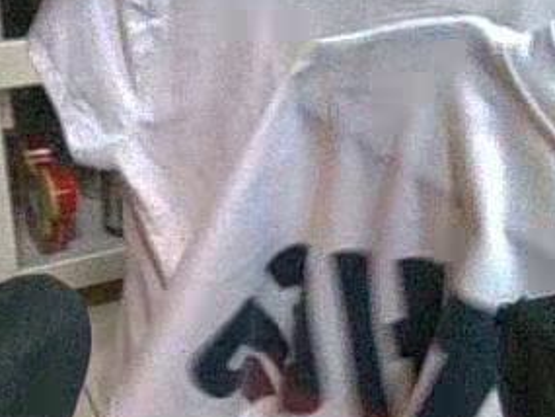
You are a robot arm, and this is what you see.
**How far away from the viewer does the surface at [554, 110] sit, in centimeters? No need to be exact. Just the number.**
31

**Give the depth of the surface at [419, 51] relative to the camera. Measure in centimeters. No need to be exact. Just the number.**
34

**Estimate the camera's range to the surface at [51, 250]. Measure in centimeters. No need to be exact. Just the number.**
121

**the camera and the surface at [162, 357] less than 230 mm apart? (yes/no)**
No.

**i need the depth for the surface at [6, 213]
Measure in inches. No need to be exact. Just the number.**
44

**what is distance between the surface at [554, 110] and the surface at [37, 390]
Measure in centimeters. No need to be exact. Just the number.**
27

